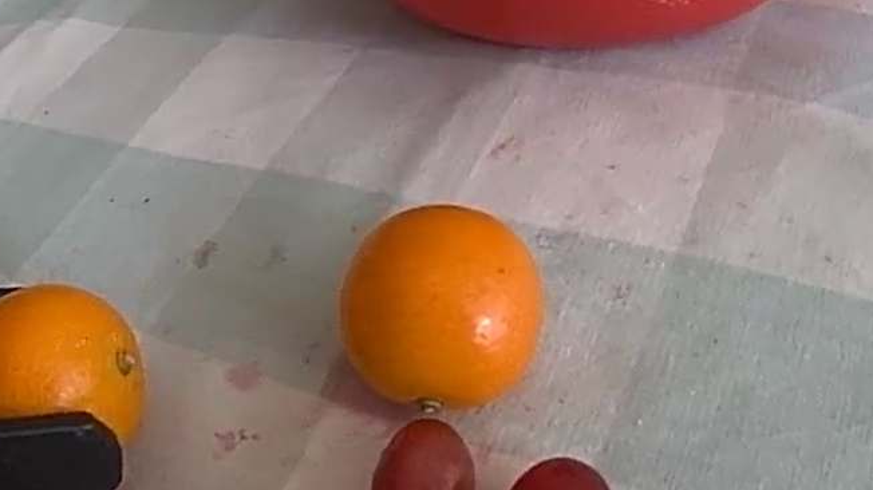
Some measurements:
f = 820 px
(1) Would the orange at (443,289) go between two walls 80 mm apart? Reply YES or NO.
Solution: YES
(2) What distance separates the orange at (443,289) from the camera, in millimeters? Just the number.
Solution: 136
